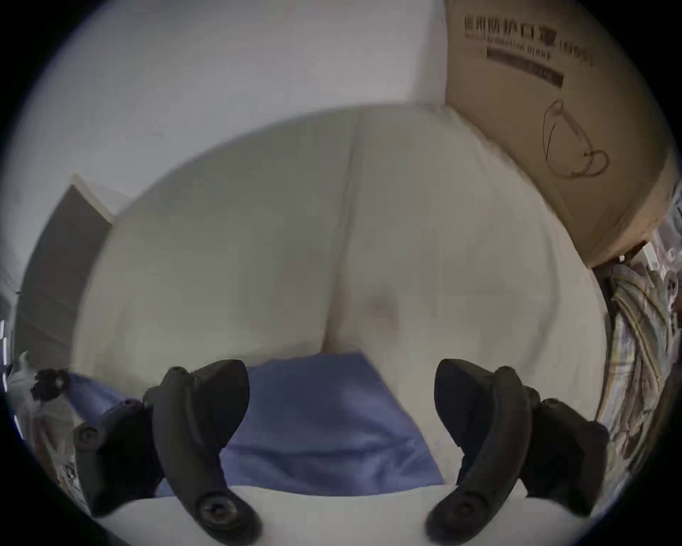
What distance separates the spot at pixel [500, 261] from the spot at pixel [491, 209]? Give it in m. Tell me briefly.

Best guess: 0.079m.

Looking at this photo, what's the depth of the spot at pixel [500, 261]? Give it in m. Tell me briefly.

Close to 0.169m.

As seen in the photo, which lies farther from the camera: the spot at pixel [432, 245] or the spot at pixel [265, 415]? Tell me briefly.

I'd go with the spot at pixel [432, 245].

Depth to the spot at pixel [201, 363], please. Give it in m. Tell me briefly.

It's about 0.166m away.

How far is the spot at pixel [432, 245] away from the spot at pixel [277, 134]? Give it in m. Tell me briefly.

Around 0.448m.

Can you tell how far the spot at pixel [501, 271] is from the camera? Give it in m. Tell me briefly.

The depth is 0.165m.

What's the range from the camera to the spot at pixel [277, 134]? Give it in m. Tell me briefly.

About 0.399m.

